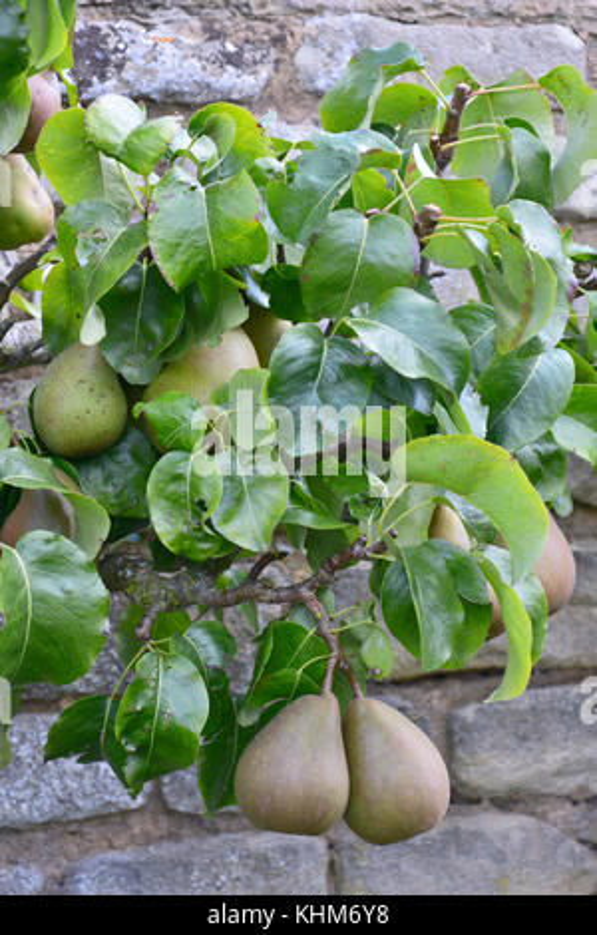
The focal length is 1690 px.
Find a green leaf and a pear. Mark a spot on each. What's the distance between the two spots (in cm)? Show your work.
Green leaf: pixel (162, 717), depth ≈ 106.9 cm
Pear: pixel (391, 774), depth ≈ 109.4 cm
Offset across the image ≈ 15.2 cm
Depth offset = 109.4 - 106.9 = 2.5 cm
Total distance = √(offset across the image² + depth offset²) = √(15.2² + 2.5²) = 15.4 cm
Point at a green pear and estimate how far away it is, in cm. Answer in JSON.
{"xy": [295, 768], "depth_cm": 107.2}
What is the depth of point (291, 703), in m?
1.12
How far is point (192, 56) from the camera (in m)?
1.61
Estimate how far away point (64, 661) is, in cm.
101.4
